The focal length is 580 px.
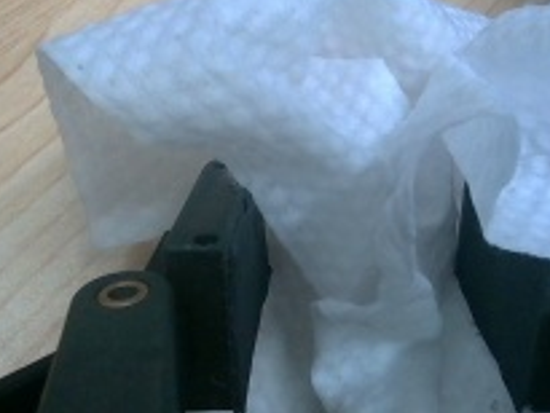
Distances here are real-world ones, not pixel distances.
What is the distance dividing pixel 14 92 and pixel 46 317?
4.9 centimetres

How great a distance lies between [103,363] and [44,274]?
0.055 metres

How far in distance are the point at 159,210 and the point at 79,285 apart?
2.7cm

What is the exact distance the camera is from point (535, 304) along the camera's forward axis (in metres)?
0.070

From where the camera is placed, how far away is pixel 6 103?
0.404 ft

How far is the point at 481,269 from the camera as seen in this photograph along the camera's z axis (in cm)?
8.2

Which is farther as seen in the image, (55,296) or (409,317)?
(55,296)

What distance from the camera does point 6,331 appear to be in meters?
0.107

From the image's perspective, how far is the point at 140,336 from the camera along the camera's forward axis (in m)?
0.064

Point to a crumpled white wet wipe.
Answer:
(334, 97)

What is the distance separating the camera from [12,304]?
0.109 meters

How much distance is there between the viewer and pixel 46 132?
121 millimetres

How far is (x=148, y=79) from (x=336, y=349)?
1.92 inches

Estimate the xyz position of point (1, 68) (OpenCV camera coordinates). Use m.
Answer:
(-0.058, -0.030, 0.126)

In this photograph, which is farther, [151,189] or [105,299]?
[151,189]

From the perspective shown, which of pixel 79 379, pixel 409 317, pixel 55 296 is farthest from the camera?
pixel 55 296

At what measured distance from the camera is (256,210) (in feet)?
0.293

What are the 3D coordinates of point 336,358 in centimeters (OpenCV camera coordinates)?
(0.9, 2.2, 8.4)
